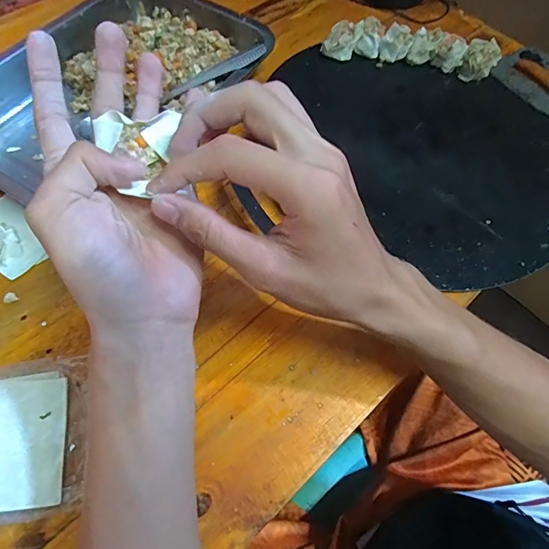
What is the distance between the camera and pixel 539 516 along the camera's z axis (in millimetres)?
463

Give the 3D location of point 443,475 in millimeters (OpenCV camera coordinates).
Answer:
(204, 242, 504)

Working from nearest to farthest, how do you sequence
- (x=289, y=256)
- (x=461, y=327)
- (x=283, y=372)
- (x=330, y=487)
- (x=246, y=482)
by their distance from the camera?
1. (x=289, y=256)
2. (x=461, y=327)
3. (x=246, y=482)
4. (x=283, y=372)
5. (x=330, y=487)

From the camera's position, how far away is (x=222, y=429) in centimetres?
30.0

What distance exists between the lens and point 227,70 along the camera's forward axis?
0.42m

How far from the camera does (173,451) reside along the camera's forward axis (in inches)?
8.49

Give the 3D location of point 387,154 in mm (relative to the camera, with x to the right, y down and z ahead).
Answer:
(116, -123, 429)

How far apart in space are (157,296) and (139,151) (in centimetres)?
8.3

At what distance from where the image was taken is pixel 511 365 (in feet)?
0.88

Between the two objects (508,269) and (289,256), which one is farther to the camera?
(508,269)

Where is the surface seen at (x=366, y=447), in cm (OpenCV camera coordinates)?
(13.3, 25.1, 60.7)

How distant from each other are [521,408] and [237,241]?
21.7 centimetres

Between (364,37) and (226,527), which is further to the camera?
(364,37)

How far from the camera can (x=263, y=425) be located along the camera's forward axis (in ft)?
0.99

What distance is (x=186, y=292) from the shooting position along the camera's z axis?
22.6 cm

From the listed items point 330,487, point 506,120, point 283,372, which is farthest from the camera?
point 330,487

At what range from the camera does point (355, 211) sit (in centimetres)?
21.3

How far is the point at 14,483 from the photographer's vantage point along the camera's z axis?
0.26 metres

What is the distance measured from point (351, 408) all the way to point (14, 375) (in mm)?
241

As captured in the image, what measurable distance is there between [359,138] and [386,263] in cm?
23.5

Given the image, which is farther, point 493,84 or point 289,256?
point 493,84

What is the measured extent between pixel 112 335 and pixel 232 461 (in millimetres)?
142

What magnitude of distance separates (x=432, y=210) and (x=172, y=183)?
10.99 inches
